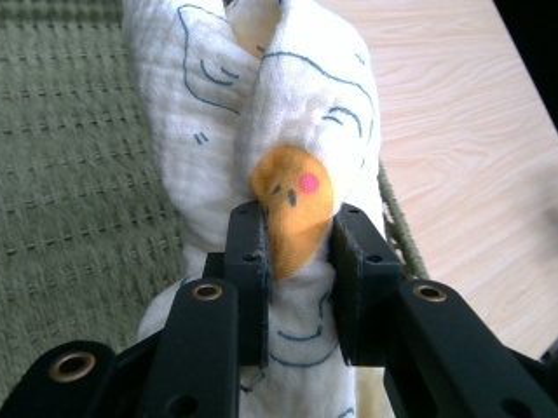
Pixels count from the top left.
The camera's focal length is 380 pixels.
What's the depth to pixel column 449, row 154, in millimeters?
468
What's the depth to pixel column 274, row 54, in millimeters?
95
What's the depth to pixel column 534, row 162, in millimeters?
566
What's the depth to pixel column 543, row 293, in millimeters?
483
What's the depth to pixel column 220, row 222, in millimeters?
108
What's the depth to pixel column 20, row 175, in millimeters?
231
